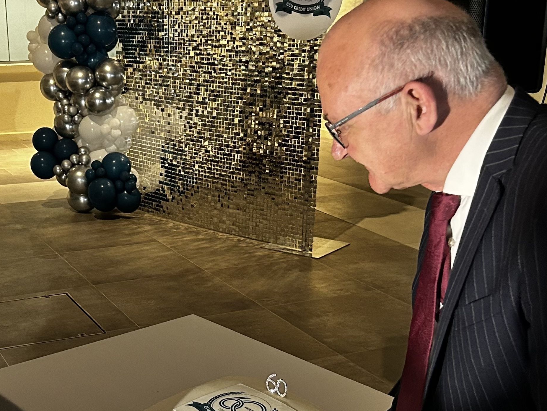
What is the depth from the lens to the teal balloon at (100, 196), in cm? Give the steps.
Edge pixels: (103, 177), (103, 212)
True size across the view ≈ 29.4 cm
Size in the image = 212 − 177 = 35 px
Focal length ≈ 830 px
Distance = focal length × true size / size in the image = 830 × 29.4 / 35 = 697.2 cm
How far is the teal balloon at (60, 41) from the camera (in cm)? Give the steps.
Edge pixels: (61, 24), (61, 58)
True size across the view ≈ 27.7 cm
Size in the image = 58 − 24 = 34 px
Distance = focal length × true size / size in the image = 830 × 27.7 / 34 = 676.2 cm
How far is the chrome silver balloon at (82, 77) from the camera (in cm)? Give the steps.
Edge pixels: (65, 79), (94, 79)
True size across the view ≈ 24.2 cm
Size in the image = 94 − 65 = 29 px
Distance = focal length × true size / size in the image = 830 × 24.2 / 29 = 692.6 cm
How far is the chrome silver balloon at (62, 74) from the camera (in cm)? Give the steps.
Edge pixels: (72, 58), (63, 89)
True size across the view ≈ 27.0 cm
Size in the image = √((72 − 63)² + (89 − 58)²) = 32 px
Distance = focal length × true size / size in the image = 830 × 27.0 / 32 = 700.3 cm
